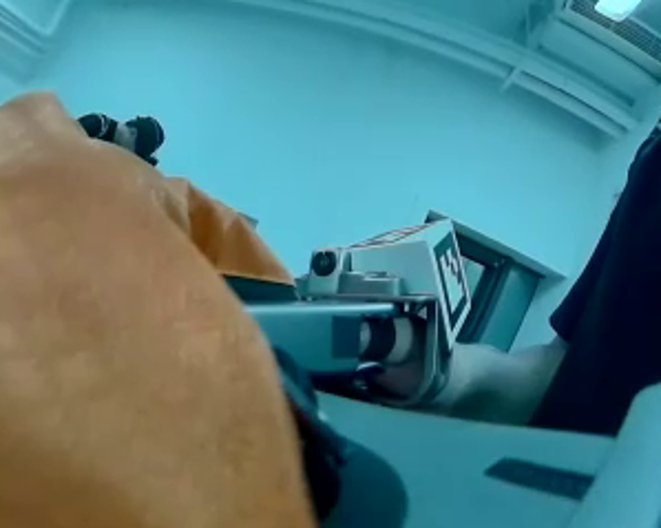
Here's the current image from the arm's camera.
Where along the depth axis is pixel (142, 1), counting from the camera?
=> Around 209cm
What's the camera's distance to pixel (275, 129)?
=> Around 224cm
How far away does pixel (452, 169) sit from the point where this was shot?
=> Around 234cm
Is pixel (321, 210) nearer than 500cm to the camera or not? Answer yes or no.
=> Yes
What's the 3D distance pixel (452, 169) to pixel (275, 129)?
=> Around 124cm
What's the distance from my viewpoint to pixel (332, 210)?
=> Around 229cm
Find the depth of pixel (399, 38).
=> Around 209cm
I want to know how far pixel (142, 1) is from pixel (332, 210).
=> Around 254cm
